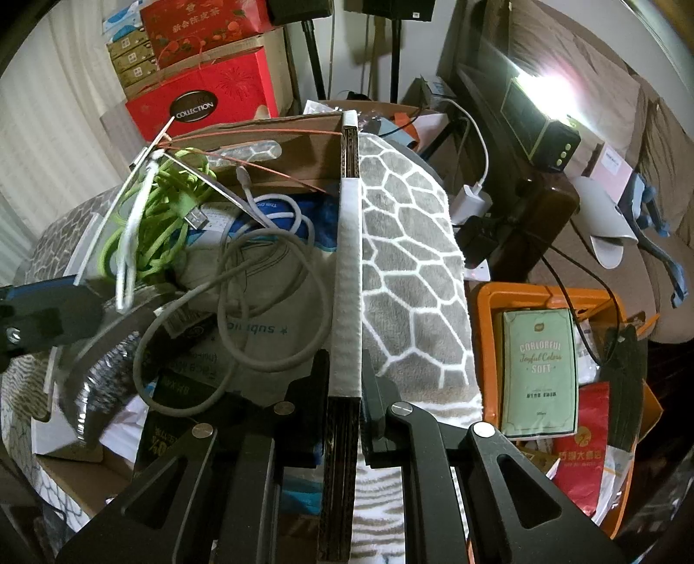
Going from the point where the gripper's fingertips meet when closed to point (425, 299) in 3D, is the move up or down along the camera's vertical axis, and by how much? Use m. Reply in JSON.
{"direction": "up", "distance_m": 0.029}

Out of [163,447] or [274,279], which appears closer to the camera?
[163,447]

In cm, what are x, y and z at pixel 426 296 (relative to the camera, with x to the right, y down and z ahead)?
(5.4, 0.6, 16.0)

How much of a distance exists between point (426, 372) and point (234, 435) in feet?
0.344

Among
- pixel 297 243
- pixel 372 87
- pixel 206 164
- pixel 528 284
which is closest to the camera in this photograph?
pixel 297 243

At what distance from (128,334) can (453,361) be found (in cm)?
17.2

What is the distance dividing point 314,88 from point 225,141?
0.844m

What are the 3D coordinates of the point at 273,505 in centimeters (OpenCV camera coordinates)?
(-1.7, 5.5, 4.9)

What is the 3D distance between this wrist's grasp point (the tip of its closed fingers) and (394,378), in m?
0.031

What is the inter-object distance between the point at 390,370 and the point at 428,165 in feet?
1.413

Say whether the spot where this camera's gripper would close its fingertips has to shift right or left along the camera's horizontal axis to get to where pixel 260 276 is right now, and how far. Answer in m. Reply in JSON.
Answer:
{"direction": "left", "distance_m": 0.047}

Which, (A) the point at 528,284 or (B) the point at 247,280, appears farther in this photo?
(A) the point at 528,284

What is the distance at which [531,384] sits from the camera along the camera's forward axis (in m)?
0.183

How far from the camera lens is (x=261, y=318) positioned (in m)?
0.142

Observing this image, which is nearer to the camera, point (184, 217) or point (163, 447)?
point (163, 447)

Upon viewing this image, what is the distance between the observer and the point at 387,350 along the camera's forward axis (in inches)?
5.59

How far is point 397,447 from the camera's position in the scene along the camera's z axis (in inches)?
2.73

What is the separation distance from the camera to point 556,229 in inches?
10.72

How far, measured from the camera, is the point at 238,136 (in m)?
0.171

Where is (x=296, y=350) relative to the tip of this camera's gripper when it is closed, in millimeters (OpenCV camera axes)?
(-24, -4, 6)

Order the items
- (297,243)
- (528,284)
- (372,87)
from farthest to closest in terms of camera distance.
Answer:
(372,87) > (528,284) > (297,243)

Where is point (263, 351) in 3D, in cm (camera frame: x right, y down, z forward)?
(-4.0, 3.3, 13.5)

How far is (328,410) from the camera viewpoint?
75 mm

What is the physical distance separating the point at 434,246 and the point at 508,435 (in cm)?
17.6

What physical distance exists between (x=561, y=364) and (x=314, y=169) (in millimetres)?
280

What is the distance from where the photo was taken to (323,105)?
0.522 meters

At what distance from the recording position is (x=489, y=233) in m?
0.313
